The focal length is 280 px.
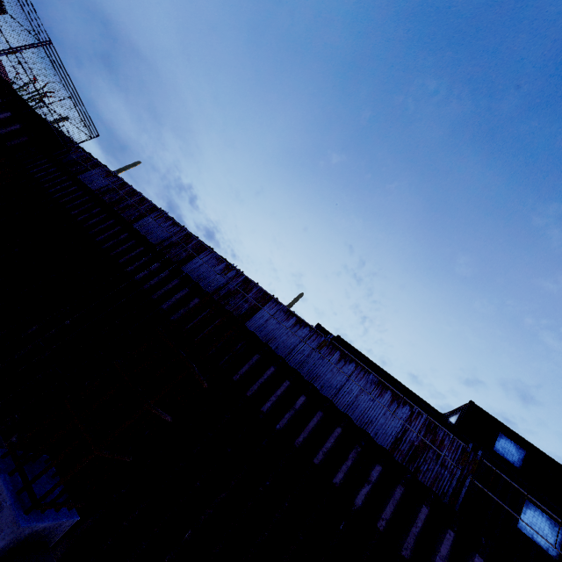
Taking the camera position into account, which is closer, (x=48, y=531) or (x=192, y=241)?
(x=48, y=531)

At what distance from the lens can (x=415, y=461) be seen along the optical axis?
789 centimetres

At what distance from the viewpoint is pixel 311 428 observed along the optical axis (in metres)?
6.16

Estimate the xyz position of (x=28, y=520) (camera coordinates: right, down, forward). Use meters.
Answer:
(-1.57, 1.48, 1.74)

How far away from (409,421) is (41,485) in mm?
8979

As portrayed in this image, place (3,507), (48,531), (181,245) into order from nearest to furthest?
1. (3,507)
2. (48,531)
3. (181,245)

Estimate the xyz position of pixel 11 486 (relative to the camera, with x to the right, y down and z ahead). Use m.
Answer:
(-1.75, 1.34, 1.82)

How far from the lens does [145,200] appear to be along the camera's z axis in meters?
14.8

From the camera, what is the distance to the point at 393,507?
535cm

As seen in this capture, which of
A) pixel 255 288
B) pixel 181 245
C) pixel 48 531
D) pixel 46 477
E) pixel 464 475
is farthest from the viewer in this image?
pixel 181 245

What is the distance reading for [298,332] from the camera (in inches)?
404

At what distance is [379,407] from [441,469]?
2.10m

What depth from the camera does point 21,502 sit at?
1.80m

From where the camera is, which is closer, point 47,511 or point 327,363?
point 47,511

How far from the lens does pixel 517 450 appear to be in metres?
10.2

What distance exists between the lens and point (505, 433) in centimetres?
1051

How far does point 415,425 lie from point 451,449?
106 centimetres

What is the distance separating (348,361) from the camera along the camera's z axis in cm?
959

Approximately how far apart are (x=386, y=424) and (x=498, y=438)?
18.0 ft

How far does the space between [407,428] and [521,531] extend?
3.18 metres

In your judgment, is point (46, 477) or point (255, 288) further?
point (255, 288)

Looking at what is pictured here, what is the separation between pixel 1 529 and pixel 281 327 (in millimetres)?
8885

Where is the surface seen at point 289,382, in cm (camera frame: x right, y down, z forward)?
(20, 243, 675)
